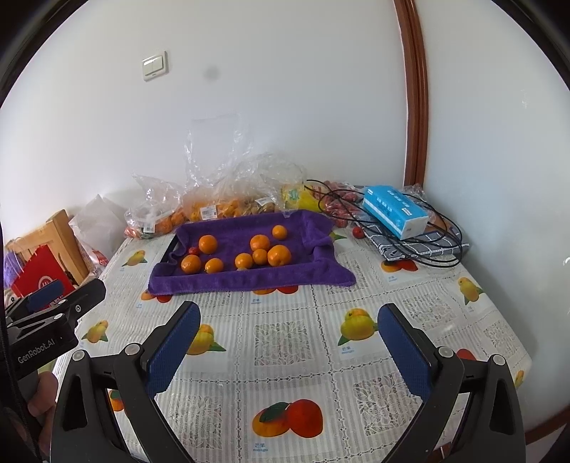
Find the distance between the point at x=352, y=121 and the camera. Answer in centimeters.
58.2 centimeters
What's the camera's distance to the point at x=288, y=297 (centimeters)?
36.3 centimeters
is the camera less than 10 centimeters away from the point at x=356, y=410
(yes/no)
no
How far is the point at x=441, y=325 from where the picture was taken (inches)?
10.6 inches
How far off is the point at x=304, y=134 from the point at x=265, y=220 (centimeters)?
29.9 centimeters
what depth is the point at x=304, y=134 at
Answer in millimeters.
602 millimeters
